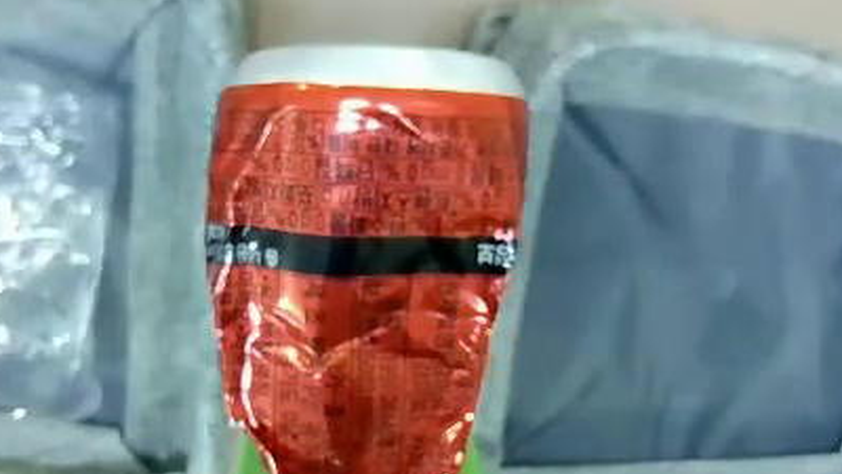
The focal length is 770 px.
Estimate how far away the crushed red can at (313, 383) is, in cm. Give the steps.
Actual size ≈ 3.7 cm
Opposite edges: (221, 377), (477, 396)
Size in pixels = √((477 - 221)² + (396 - 377)²) = 257 px
Depth = focal length · actual size / size in pixels = 770 · 3.7 / 257 = 11.1 cm
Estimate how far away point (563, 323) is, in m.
0.304
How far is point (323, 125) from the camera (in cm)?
9.9
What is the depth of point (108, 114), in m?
0.268
